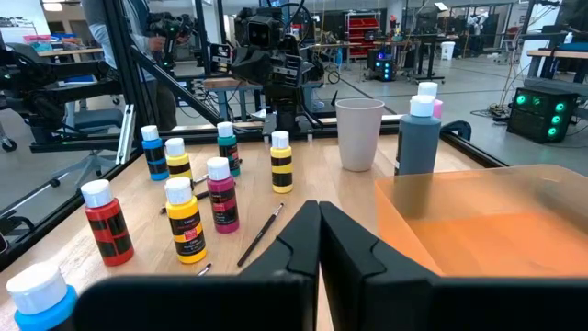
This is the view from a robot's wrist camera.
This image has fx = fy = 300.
**Question:** Taking the spot at pixel (374, 255) as the closer one, how much farther is the spot at pixel (279, 87)? I need it in cm. Round it.
**Answer:** 63 cm.

**Question:** depth from camera for the cup near (357, 135)
I need it in cm. Round it.
**Answer:** 52 cm.

**Question:** Which one's further back, the spot at pixel (514, 109) or the spot at pixel (405, 217)?
**Answer:** The spot at pixel (514, 109).

**Question:** which one is more distant the spot at pixel (322, 246) or the spot at pixel (469, 180)
**Answer:** The spot at pixel (469, 180).

**Question:** Tell me how far it is between the spot at pixel (374, 255) and the spot at pixel (279, 87). I need it in cm. Round it.
**Answer:** 66 cm.

**Question:** Tell me how far into the scene the spot at pixel (130, 47) sits, measured from the camera. I need it in cm. Round it.
**Answer:** 66 cm.

